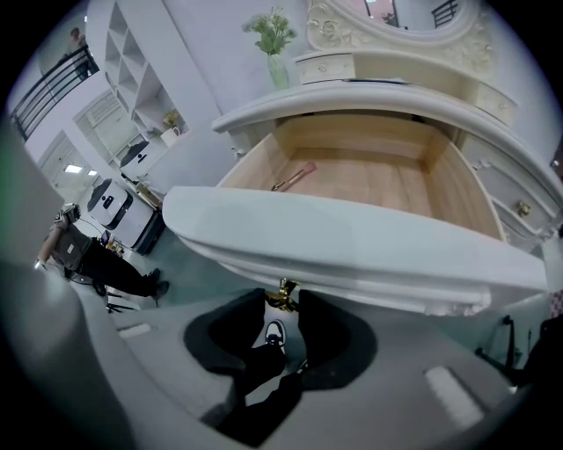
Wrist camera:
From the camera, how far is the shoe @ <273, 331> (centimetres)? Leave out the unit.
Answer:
56.6
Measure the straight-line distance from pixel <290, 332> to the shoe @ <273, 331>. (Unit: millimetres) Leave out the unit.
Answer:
99
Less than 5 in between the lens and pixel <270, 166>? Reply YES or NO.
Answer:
NO
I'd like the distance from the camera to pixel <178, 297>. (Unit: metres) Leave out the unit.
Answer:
0.915
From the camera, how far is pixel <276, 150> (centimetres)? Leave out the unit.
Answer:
25.1
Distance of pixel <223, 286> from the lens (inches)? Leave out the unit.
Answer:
34.1
